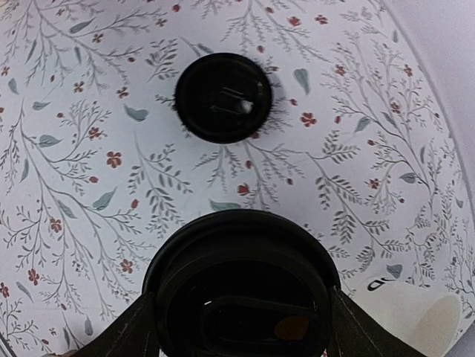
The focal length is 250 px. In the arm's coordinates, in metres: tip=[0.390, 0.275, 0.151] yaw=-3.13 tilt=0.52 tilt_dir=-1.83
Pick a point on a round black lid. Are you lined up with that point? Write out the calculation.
Round black lid: pixel (241, 280)
Going straight down, the gripper lands at: (241, 306)
Gap right in the picture ≈ 0.000 m
Gap up in the picture ≈ 0.011 m
Picture right, in the arm's axes = (cos(yaw), sin(yaw)) = (cos(-3.13), sin(-3.13)) = (-1.000, -0.012)
Picture up, in the arm's axes = (-sin(yaw), cos(yaw)) = (0.012, -1.000)
Move = gap right × picture right + gap up × picture up = 0.000 × (-1.000, -0.012) + 0.011 × (0.012, -1.000) = (0.000, -0.011) m
Goal = tip + move = (0.390, 0.275) + (0.000, -0.011) = (0.390, 0.264) m
Length of the move = √(0.000² + (-0.011)²) = 0.011 m
Lined up (within 0.02 m)? 0.011 < 0.02, so yes
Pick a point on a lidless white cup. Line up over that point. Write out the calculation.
Lidless white cup: pixel (423, 316)
Going straight down, the gripper lands at: (241, 306)
Gap right in the picture ≈ 0.152 m
Gap up in the picture ≈ -0.061 m
Picture right, in the arm's axes = (cos(yaw), sin(yaw)) = (cos(-3.13), sin(-3.13)) = (-1.000, -0.012)
Picture up, in the arm's axes = (-sin(yaw), cos(yaw)) = (0.012, -1.000)
Move = gap right × picture right + gap up × picture up = 0.152 × (-1.000, -0.012) + (-0.061) × (0.012, -1.000) = (-0.153, 0.059) m
Goal = tip + move = (0.390, 0.275) + (-0.153, 0.059) = (0.237, 0.334) m
Length of the move = √((-0.153)² + 0.059²) = 0.164 m
Lined up before moving (within 0.02 m)? 0.164 ≥ 0.02, so no
